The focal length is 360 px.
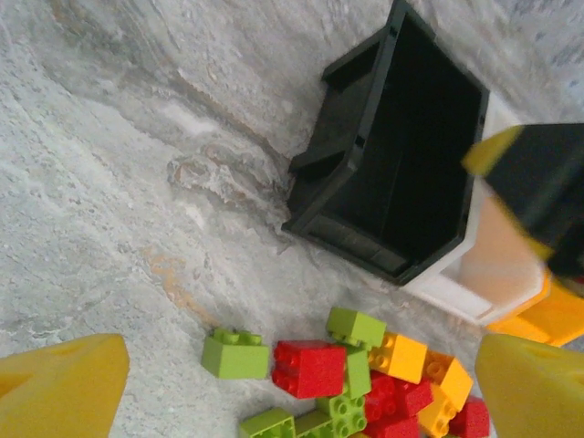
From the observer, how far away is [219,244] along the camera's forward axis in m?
0.245

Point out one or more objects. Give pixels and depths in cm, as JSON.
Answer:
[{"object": "red brick", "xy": [310, 368], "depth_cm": 23.8}, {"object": "marbled counter", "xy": [109, 182], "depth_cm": 21.2}]

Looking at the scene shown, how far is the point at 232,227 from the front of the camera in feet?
0.824

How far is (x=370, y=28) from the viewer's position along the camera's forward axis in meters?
0.347

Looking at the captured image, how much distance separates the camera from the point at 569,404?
62mm

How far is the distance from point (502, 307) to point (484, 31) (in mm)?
359

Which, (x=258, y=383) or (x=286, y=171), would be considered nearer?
(x=258, y=383)

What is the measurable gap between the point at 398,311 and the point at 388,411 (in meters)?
0.086

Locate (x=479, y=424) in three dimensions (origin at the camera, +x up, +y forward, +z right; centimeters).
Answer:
(-19.1, 33.0, 17.1)

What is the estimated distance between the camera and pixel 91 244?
204 millimetres

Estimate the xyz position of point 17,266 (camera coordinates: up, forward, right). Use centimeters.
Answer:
(-2.5, 18.5, -14.5)

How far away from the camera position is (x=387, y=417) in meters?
0.280

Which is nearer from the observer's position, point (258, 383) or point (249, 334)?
point (249, 334)

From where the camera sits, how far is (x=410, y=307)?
13.38 inches

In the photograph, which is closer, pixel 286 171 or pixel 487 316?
pixel 286 171

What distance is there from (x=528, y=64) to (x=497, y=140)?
43.7 centimetres

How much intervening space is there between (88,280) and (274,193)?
0.442ft

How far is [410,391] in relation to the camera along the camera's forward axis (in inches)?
11.31
